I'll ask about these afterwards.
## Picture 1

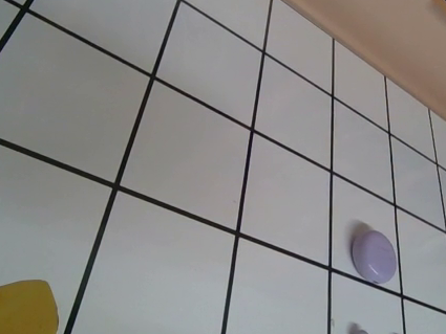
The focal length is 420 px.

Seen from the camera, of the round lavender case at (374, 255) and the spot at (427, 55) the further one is the spot at (427, 55).
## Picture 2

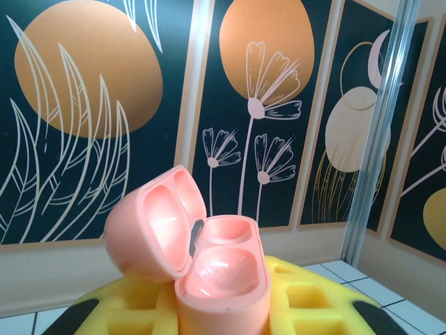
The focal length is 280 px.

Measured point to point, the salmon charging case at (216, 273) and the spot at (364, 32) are 87.2 cm apart.
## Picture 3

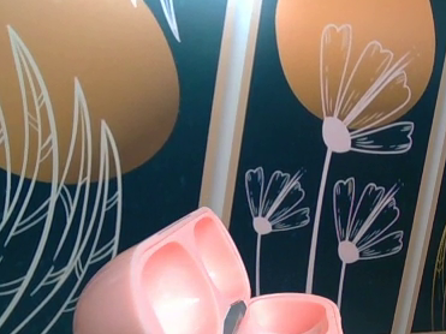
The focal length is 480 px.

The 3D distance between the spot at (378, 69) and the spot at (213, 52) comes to 24.0 cm.
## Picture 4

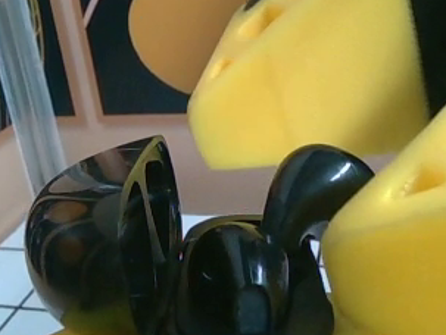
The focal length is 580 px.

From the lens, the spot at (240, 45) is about 12.6 cm away.
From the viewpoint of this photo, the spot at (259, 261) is 7.6 cm away.
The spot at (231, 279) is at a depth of 7.5 cm.
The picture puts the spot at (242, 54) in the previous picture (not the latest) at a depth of 58.4 cm.
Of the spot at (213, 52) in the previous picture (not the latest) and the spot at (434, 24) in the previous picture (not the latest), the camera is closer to the spot at (213, 52) in the previous picture (not the latest).
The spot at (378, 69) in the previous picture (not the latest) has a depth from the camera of 65.5 cm.
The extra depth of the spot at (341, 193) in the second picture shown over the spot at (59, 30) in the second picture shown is 40.5 cm.
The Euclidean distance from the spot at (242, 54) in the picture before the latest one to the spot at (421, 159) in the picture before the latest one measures 32.5 cm.
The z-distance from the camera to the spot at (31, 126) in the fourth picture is 82.6 cm.
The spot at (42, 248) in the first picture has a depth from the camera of 24.7 cm.
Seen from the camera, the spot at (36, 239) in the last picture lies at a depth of 7.7 cm.
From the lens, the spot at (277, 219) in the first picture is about 35.2 cm away.
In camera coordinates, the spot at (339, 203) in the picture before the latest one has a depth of 65.7 cm.
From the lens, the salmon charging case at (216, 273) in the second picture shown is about 7.1 cm away.
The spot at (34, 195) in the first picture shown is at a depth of 25.5 cm.
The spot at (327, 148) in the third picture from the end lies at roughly 77.2 cm from the camera.
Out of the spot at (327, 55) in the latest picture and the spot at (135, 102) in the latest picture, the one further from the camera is the spot at (135, 102) in the latest picture.
